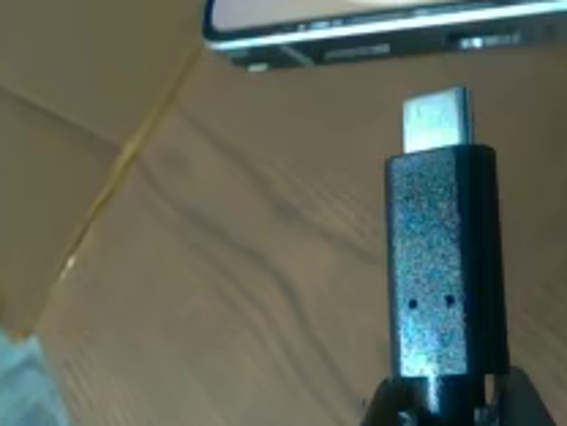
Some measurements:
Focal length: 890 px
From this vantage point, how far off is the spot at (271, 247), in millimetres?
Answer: 647 mm, roughly.
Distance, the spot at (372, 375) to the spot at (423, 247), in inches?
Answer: It comes to 17 in.
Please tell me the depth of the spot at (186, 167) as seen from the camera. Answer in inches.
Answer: Depth: 32 in.
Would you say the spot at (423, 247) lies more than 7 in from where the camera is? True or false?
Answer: False
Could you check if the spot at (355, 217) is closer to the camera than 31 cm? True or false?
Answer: False
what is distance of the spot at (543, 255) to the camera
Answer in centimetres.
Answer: The spot at (543, 255) sits about 44 cm away.
